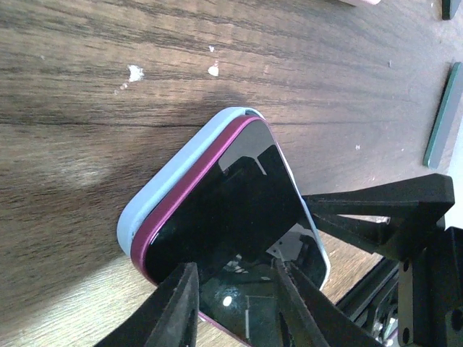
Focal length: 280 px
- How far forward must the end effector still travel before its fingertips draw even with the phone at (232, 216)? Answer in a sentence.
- In the pointing direction, the distance still to close between the jaws and the phone at (232, 216) is 2.0 cm.
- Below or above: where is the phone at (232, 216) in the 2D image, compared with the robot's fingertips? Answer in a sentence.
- In the 2D image, the phone at (232, 216) is above the robot's fingertips.
